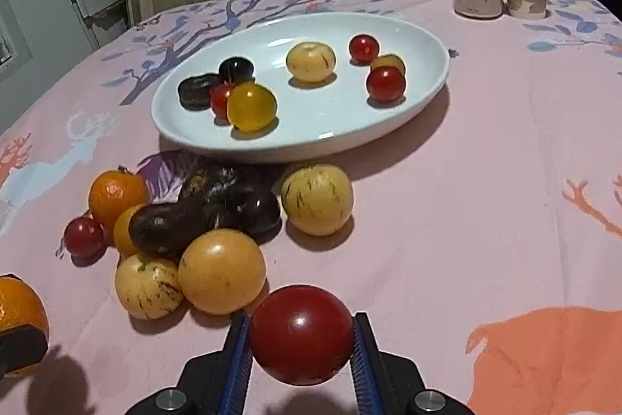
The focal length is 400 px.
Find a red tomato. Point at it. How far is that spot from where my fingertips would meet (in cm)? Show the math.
Where the fingertips would meet: pixel (305, 334), depth ≈ 12.9 cm
Red tomato: pixel (301, 334), depth ≈ 10.4 cm
Ahead = object depth - fingertip depth = 10.4 - 12.9 = -2.5 cm
Right of the fingertips ≈ -0.1 cm
Down from the fingertips ≈ -0.7 cm
Straight-line distance = √(ahead² + right² + down²) = √((-2.5)² + (-0.1)² + (-0.7)²) = 2.6 cm
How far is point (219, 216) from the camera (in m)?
0.220
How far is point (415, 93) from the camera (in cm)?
29.7
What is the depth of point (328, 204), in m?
0.206
